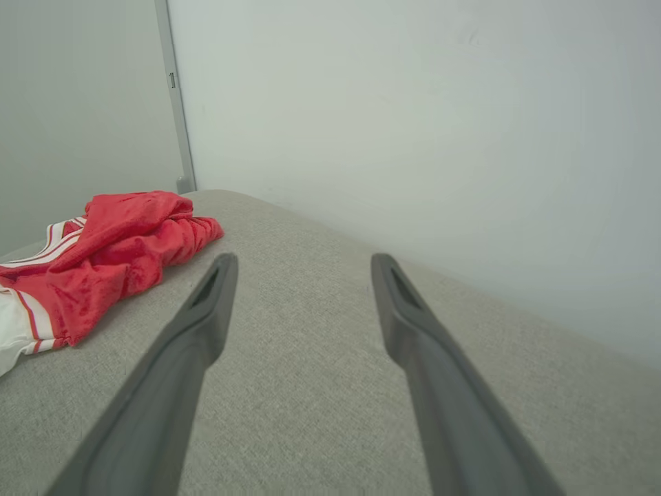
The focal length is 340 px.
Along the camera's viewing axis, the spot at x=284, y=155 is 710mm out.
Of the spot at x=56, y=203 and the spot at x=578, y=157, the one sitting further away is the spot at x=56, y=203.
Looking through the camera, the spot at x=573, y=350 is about 325mm away.
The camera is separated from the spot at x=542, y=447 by 231mm.
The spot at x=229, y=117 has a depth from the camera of 772mm.
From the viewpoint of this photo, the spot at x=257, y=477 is 197mm away.
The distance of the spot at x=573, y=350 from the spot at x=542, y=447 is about 131mm.
